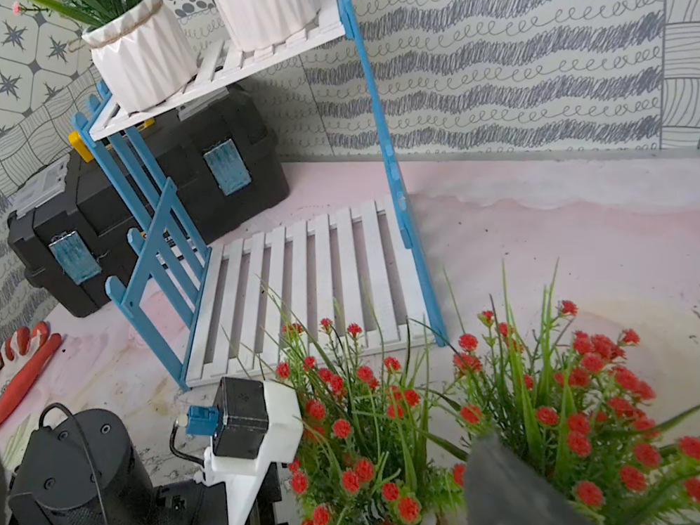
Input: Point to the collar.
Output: This photo doesn't show any collar.
